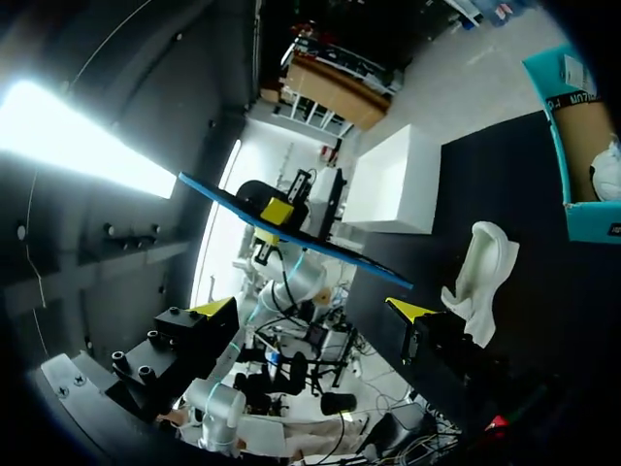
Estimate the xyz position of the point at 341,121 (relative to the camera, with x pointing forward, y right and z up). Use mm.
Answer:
(4785, 744, 2779)

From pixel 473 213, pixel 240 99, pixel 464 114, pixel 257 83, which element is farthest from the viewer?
pixel 240 99

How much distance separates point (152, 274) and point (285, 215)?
4838 mm

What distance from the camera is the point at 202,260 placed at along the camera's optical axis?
4.435 metres

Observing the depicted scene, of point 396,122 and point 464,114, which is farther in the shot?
point 396,122

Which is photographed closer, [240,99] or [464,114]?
[464,114]

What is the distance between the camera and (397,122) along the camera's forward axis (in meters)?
2.438

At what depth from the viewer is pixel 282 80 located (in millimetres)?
3515

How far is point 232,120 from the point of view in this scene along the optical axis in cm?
445.7

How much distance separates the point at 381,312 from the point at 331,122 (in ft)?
17.160

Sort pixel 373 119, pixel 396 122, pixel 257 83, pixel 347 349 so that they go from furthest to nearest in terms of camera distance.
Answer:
1. pixel 257 83
2. pixel 373 119
3. pixel 396 122
4. pixel 347 349

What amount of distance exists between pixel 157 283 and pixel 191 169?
283.8 cm

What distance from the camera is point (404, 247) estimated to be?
0.627 meters

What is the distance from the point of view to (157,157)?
265.6 cm

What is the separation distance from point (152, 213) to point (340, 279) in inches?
140.13

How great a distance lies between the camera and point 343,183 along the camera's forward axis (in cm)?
180.5

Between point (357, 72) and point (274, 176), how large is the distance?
2.993 m

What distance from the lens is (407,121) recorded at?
2184mm

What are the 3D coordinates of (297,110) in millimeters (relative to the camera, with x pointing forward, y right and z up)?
(4551, -375, 2989)

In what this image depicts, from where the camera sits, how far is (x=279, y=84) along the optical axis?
389.2cm

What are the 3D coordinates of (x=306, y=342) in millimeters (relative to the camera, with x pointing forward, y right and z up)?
(1982, -67, -1220)

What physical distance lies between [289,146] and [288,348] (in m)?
4.230

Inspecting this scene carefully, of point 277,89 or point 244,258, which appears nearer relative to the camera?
point 244,258
